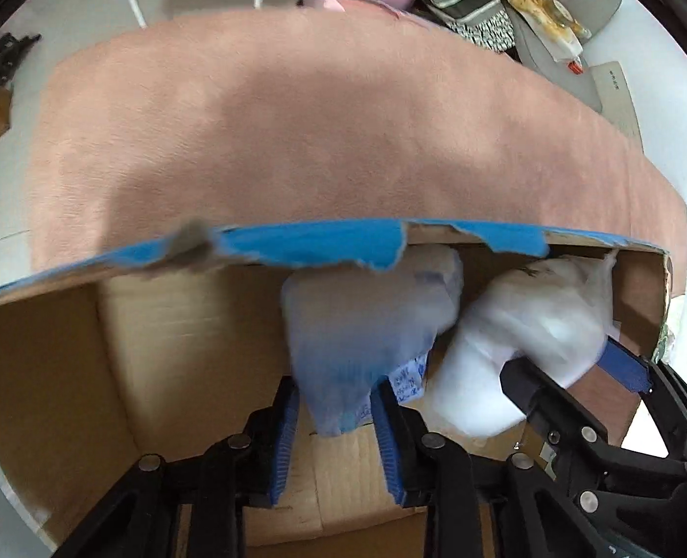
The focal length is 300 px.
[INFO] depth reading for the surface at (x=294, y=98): 0.154m
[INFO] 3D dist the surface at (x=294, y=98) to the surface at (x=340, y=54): 0.047m
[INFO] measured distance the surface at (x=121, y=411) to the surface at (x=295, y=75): 0.241m
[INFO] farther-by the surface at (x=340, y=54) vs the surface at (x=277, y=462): 0.088m
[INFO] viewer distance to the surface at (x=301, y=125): 0.157m
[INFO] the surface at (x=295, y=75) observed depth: 0.151m
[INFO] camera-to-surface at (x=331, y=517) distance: 0.185m
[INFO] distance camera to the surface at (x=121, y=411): 0.142m
